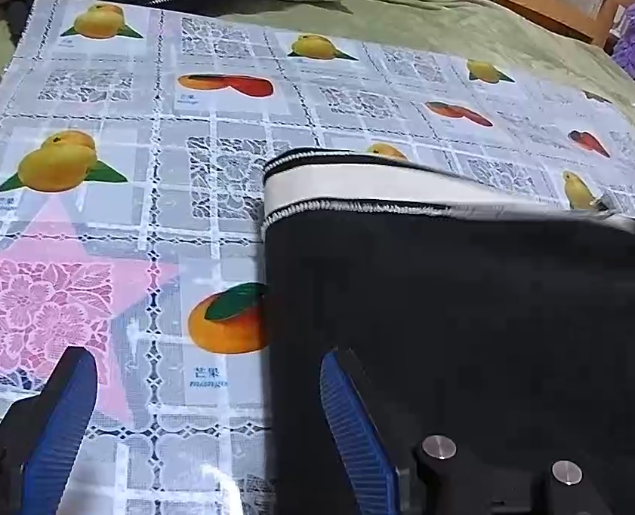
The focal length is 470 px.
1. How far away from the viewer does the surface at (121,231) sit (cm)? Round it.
25 centimeters
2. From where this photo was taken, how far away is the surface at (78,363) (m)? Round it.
0.10 meters
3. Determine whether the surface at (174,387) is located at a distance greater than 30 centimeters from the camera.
no
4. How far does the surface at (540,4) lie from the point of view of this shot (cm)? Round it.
109 centimeters
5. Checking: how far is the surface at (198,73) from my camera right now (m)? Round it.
0.39 meters
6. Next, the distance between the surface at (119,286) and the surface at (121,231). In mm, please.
41 millimeters
